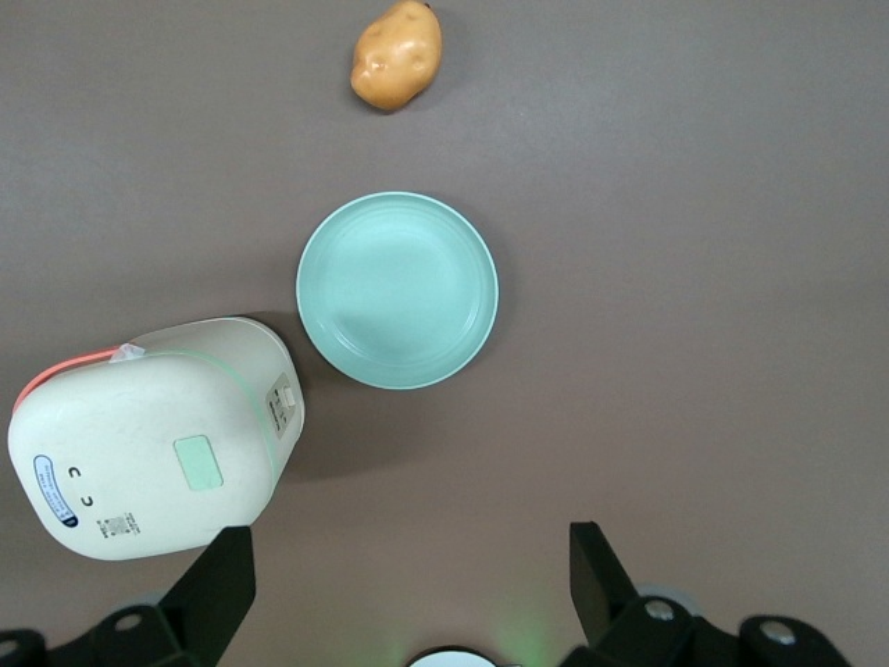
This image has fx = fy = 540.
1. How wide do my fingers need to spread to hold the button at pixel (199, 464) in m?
0.027
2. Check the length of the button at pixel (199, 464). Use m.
0.041
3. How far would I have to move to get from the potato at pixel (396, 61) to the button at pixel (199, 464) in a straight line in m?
0.361
